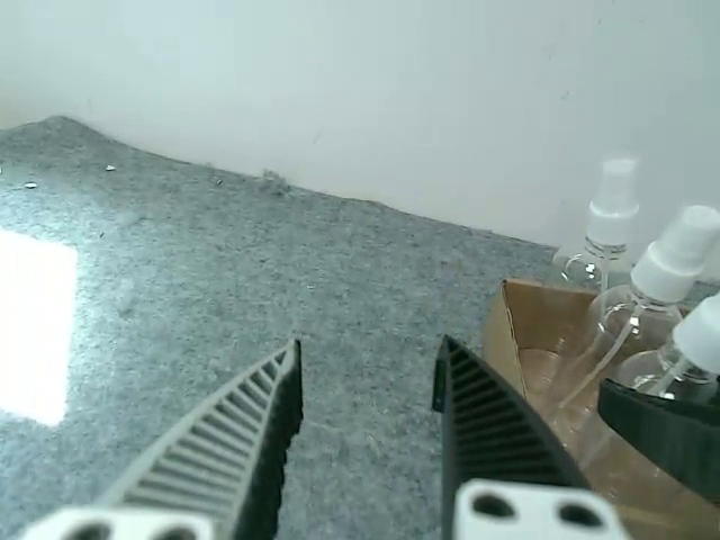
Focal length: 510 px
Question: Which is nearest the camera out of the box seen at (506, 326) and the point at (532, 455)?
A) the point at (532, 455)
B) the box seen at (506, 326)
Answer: A

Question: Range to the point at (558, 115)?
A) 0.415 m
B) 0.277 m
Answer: A

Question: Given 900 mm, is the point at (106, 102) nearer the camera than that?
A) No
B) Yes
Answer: B

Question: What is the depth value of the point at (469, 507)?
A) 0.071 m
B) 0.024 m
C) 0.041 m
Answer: A

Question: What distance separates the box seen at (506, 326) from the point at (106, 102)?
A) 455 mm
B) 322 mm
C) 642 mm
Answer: A

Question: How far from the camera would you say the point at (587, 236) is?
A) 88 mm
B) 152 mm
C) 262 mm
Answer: C

